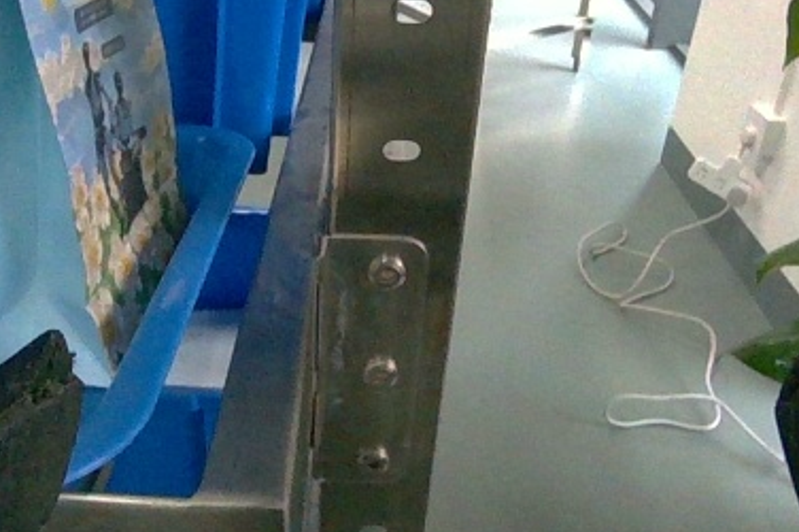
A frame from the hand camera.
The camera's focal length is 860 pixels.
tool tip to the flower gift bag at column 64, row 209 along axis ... 140 mm
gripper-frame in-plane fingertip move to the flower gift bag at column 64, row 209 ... left by 99 mm; down by 70 mm
